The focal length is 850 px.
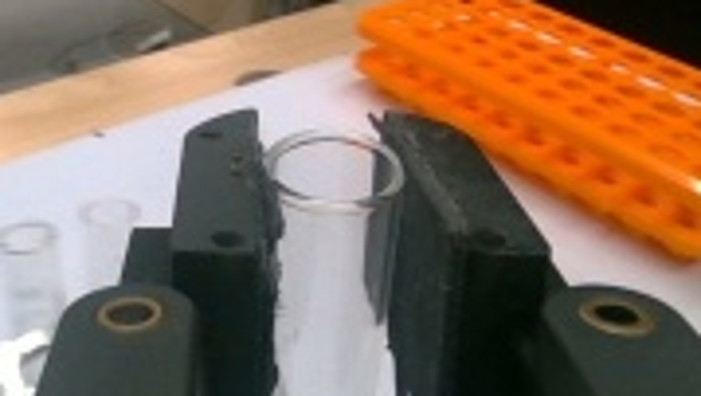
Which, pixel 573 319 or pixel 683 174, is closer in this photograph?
pixel 573 319

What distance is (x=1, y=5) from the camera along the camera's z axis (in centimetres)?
218.2

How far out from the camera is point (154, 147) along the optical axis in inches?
18.06

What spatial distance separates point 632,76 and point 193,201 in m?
0.453

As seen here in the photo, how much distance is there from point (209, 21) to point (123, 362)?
7.163ft

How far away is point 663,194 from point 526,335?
36.3 cm

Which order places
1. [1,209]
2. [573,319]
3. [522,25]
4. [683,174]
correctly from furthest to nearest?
1. [522,25]
2. [683,174]
3. [1,209]
4. [573,319]

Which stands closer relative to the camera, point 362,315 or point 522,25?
point 362,315

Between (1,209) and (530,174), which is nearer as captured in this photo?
(1,209)

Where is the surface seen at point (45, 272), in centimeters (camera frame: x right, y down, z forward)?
(-7.8, 1.9, 21.0)

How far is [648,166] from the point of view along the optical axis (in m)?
0.424

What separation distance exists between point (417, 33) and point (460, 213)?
0.447 meters

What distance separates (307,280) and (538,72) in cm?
42.7

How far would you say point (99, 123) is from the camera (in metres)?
0.506

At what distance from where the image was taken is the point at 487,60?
49.6 cm

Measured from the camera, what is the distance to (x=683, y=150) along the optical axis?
0.436m

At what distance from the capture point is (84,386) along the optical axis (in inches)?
2.47

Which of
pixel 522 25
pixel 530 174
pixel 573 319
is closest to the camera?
pixel 573 319

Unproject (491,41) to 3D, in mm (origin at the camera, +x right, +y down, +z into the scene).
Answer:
(82, -94, 518)

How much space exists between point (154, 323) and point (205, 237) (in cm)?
1.3

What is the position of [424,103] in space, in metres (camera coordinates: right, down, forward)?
(0.042, -0.056, 0.511)

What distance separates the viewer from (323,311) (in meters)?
0.092

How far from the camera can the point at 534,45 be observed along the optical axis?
52.1cm
